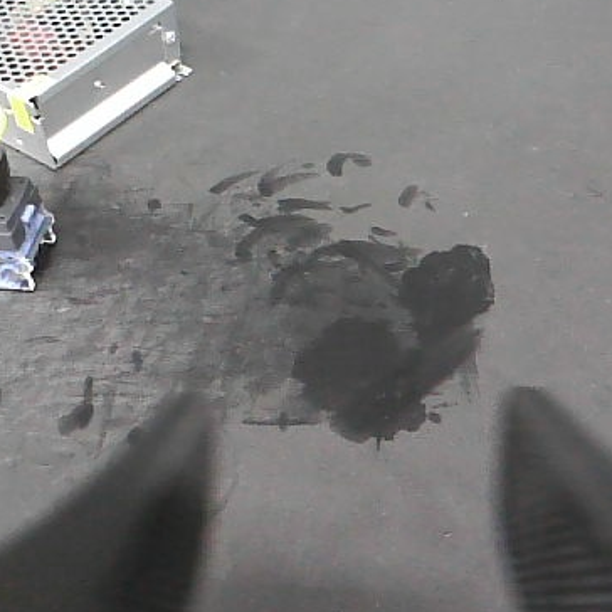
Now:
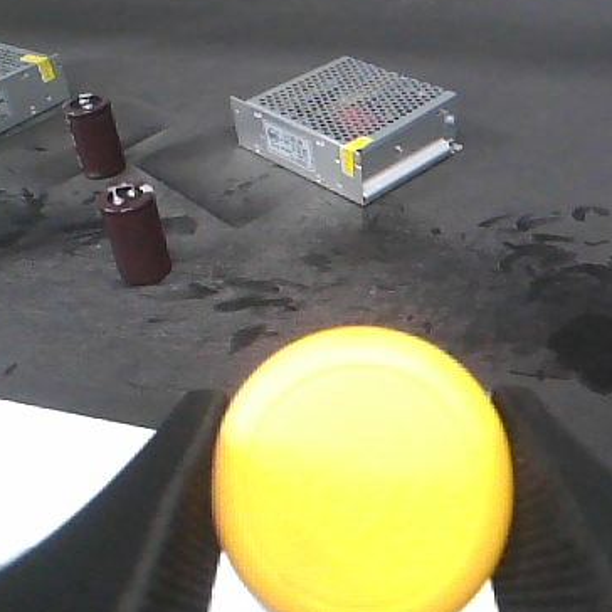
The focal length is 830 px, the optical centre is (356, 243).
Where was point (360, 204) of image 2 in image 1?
[51, 167]
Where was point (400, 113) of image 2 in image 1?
[97, 34]
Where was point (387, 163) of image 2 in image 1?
[83, 108]
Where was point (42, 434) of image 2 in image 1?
out of view
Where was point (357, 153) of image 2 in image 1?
[31, 104]
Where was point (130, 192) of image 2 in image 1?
out of view
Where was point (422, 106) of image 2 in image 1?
[127, 23]
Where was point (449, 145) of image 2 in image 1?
[173, 69]
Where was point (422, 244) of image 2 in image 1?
[135, 226]
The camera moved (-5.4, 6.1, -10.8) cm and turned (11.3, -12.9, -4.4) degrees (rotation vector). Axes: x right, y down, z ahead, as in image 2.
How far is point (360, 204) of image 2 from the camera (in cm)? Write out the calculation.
Same point in image 1: (51, 167)
Lens distortion: small
Without the rotation = (51, 167) rotated by (-11.3, 12.9, 4.4) degrees = (251, 316)
Disparity in y = 316 − 204 = 112 px
Pixels from centre = 316 − 243 = 73 px
Depth = (focal length × move down − pixels from centre × move ahead) / disparity = (830 × 6.1 − 73 × (-10.8)) / 112 = (5063 − (-788.4)) / 112 = 5851.4 / 112 = 52.2 cm
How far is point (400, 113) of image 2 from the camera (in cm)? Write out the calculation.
Same point in image 1: (97, 34)
Lens distortion: small
Without the rotation = (97, 34) rotated by (-11.3, 12.9, 4.4) degrees = (306, 196)
Disparity in x = 306 − 400 = -94 px
Pixels from centre = 306 − 356 = -50 px
Depth = (focal length × move right − pixels from centre × move ahead) / disparity = (830 × (-5.4) − (-50) × (-10.8)) / (-94) = (-4482 − 540) / (-94) = -5022 / (-94) = 53.4 cm
